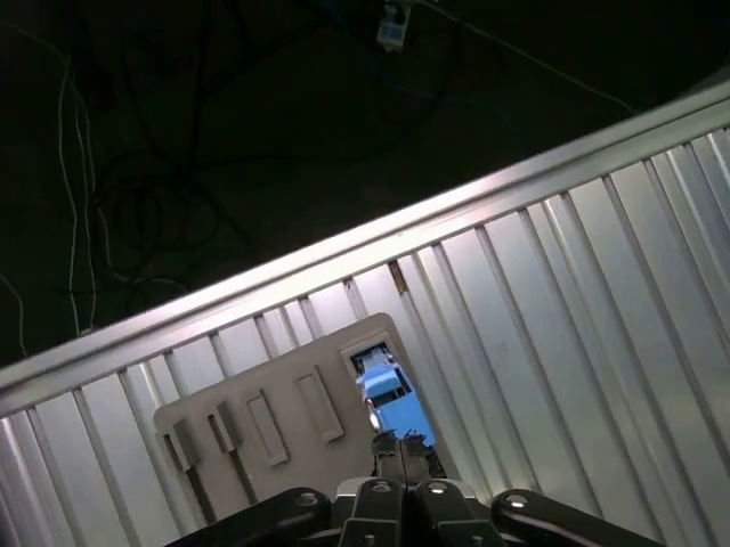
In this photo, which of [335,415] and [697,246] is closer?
[335,415]

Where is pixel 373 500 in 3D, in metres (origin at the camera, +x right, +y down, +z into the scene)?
(0.002, 0.052, 0.106)

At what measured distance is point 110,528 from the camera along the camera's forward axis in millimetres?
358

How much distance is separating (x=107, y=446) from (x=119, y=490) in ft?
0.121

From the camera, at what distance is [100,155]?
1.205m

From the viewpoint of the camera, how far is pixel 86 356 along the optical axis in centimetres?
36.7

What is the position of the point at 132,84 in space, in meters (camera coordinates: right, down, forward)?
(-0.626, -0.524, 1.205)

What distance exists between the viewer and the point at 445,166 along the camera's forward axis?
1.216m

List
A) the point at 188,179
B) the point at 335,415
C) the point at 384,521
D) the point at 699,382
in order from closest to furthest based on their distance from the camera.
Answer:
1. the point at 384,521
2. the point at 335,415
3. the point at 699,382
4. the point at 188,179

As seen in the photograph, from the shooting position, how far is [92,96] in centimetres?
120.5

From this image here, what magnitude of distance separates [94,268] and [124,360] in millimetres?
994

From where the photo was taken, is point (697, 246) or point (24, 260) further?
point (24, 260)

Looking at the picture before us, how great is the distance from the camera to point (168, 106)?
1.204m

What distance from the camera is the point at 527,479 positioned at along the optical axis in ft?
1.216

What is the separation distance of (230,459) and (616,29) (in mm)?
1476

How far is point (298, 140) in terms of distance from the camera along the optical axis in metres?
1.207

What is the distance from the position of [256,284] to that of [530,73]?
1.171 metres

